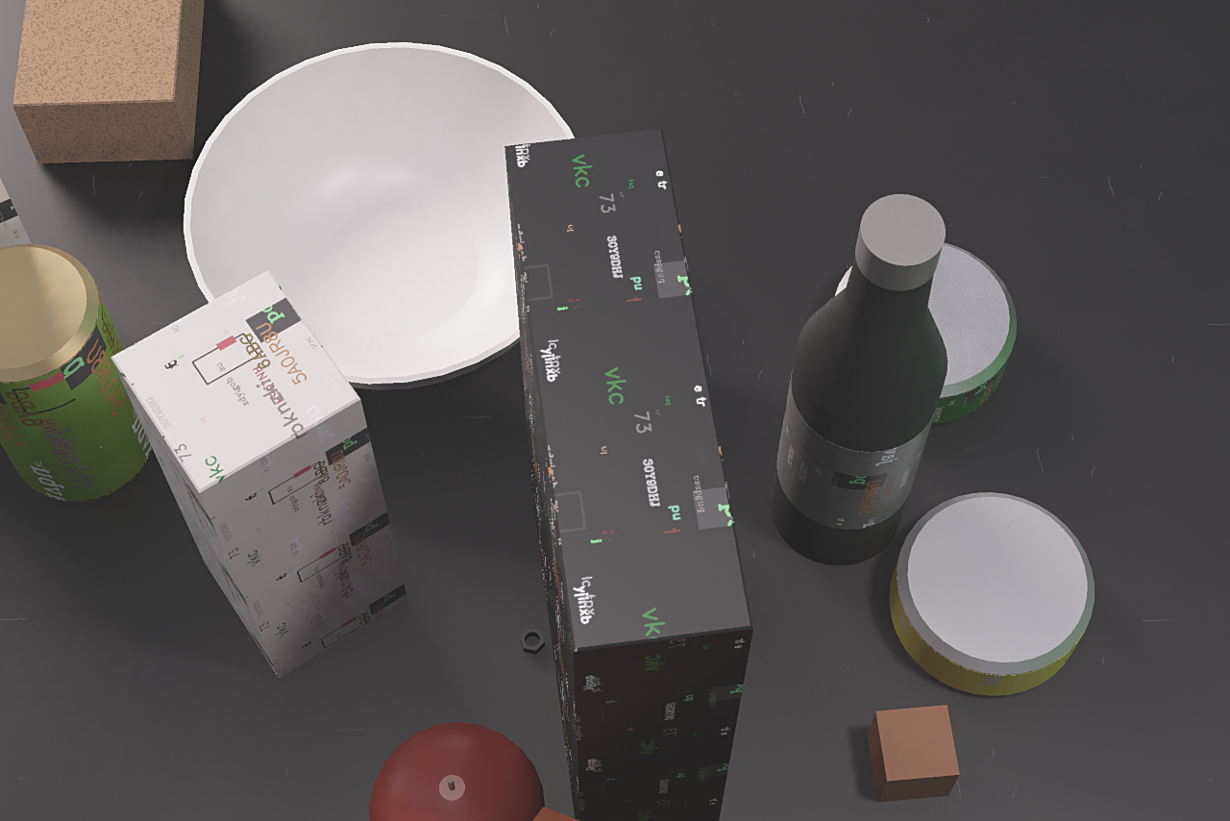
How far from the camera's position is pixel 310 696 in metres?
0.857

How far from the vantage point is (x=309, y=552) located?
0.782 metres

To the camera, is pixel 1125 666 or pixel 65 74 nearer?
pixel 1125 666

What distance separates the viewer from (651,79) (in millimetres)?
1012

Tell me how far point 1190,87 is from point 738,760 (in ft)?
1.415

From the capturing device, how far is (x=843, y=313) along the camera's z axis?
742 millimetres

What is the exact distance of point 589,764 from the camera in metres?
0.678

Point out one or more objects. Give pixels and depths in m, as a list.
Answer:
- bottle [863, 392]: 0.754 m

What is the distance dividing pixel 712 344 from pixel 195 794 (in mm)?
314

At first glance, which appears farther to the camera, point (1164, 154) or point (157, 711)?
point (1164, 154)

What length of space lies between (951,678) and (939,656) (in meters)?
0.017

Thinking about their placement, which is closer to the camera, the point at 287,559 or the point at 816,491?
the point at 287,559

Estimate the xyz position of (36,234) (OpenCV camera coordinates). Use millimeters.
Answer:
(-284, -87, 967)

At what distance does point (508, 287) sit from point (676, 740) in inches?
13.03

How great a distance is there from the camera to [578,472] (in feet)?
1.990

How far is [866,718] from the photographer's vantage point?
853mm

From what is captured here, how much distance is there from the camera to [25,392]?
2.636ft

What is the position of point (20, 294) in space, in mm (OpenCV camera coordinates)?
(-244, -48, 809)
